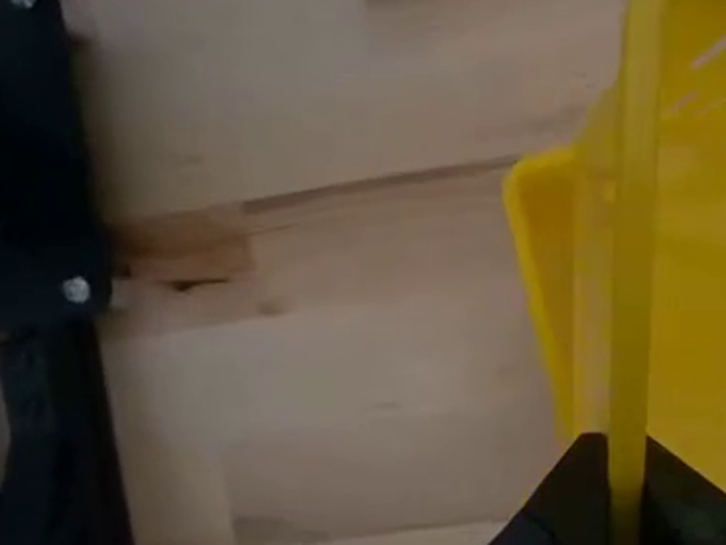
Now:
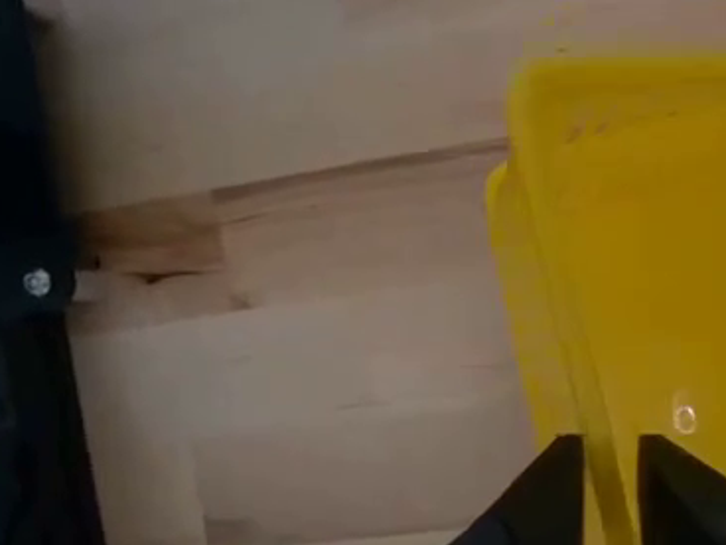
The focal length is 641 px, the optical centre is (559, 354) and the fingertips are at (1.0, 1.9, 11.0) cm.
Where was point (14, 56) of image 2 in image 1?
[53, 72]
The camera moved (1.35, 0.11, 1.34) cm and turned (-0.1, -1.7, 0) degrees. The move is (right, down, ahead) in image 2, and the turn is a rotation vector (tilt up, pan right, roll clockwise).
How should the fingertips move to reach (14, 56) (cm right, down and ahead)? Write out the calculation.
Same point in image 1: (53, 72)
Lens distortion: small
With the camera's turn undone = (53, 72) rotated by (0.1, 1.7, 0) degrees = (83, 77)
Shift in x = 83 − 14 = 69 px
Pixels from centre = 83 − 559 = -476 px
Depth = (focal length × move right − pixels from centre × move ahead) ÷ shift = (641 × 1.35 − (-476) × 1.34) ÷ 69 = (865.35 − (-637.84)) ÷ 69 = 1503.19 ÷ 69 = 21.8 cm
Right of the camera ≈ -18.8 cm
Down from the camera ≈ -10.2 cm
From the fingertips = (right, down, depth) − fingertips = (-18.8, -10.2, 21.8) − (1.0, 1.9, 11.0) = (-19.8, -12.1, 10.8) cm
Is that point where the fingertips would close? no
